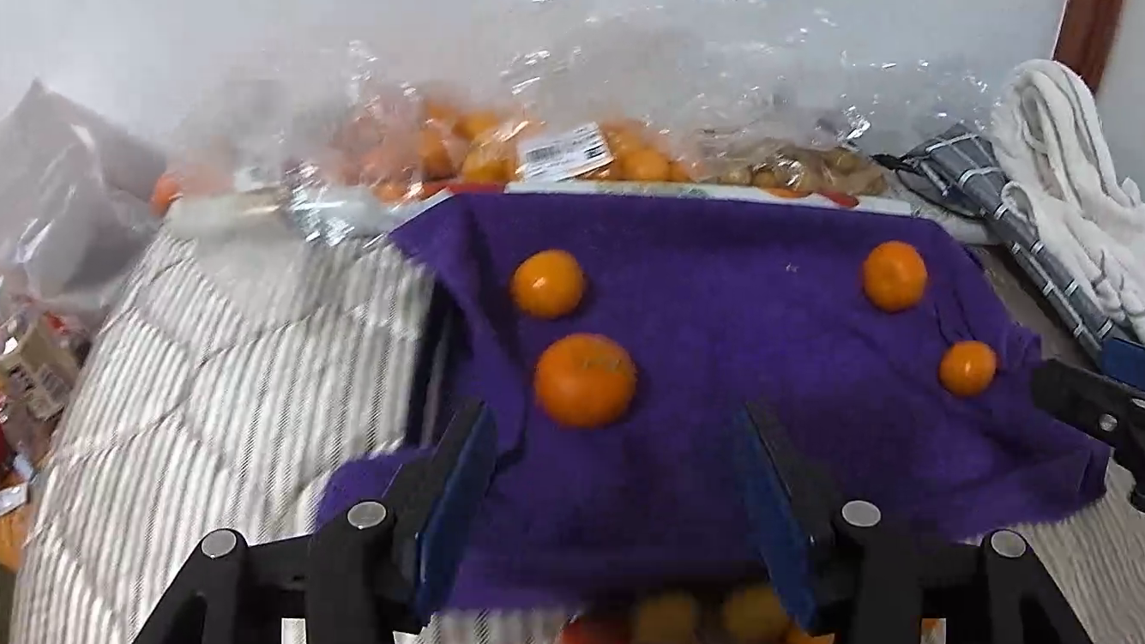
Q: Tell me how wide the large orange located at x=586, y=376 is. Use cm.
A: 4.2 centimetres
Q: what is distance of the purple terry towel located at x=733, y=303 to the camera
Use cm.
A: 28.9 centimetres
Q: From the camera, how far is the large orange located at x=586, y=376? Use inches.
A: 8.1 inches
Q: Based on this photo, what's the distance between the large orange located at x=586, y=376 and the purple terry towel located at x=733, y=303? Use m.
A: 0.116 metres
